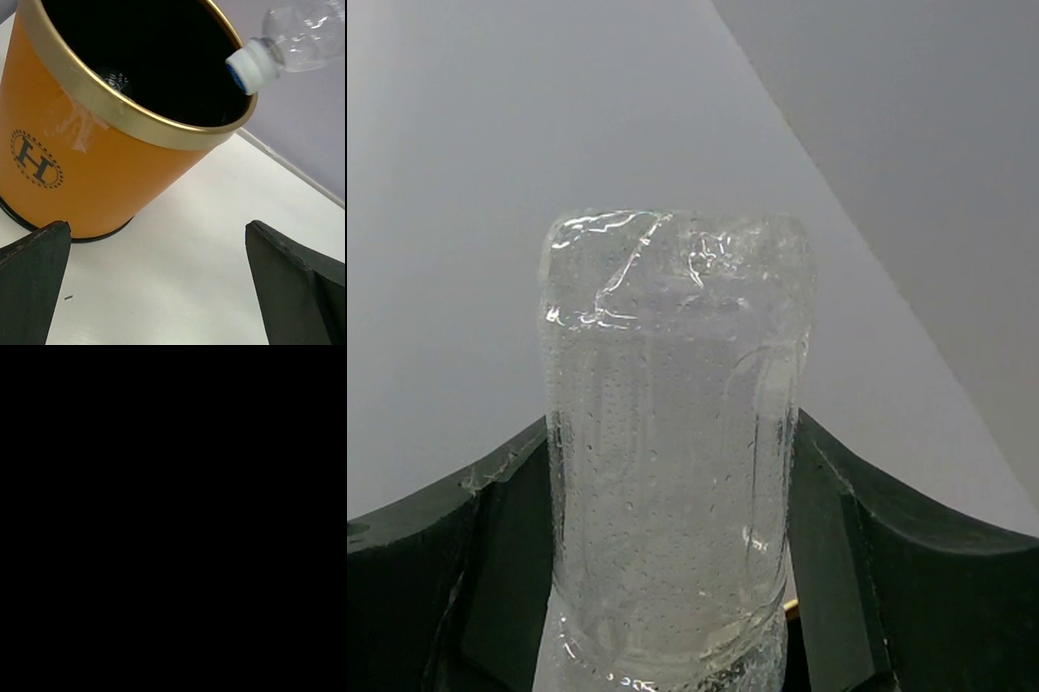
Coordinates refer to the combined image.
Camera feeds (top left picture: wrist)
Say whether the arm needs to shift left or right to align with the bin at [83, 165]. left
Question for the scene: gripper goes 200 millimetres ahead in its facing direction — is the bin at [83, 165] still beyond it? no
